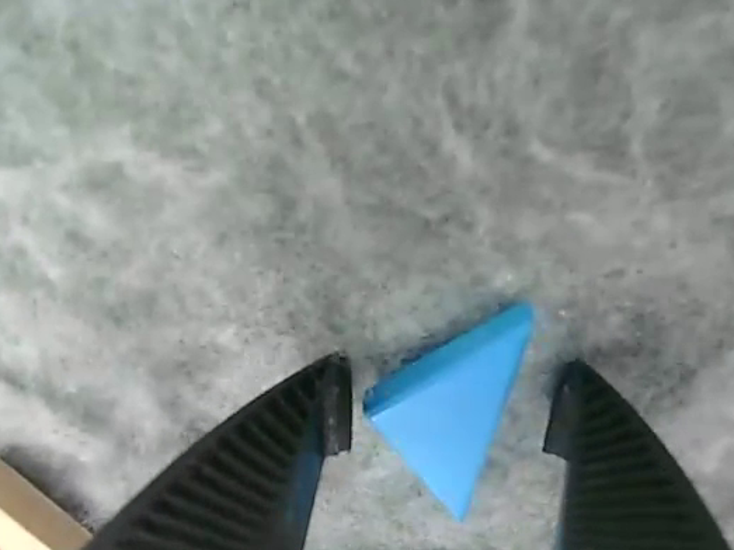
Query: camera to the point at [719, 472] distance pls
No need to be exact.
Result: I'd estimate 5in.
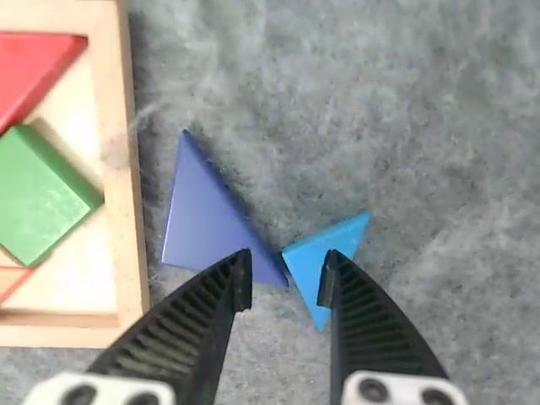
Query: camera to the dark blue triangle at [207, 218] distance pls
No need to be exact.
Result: I'd estimate 5in.
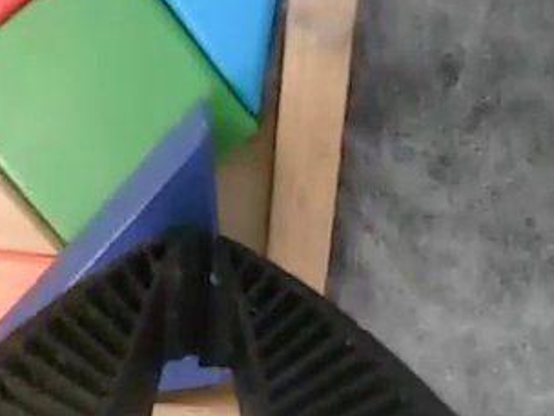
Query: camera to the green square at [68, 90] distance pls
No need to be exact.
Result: I'd estimate 5in.
